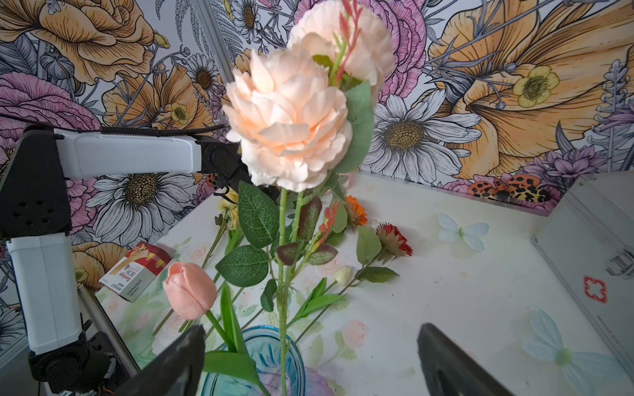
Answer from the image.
fingers to the vase located at x=271, y=349 how far
Roughly is fine. Answer: 173mm
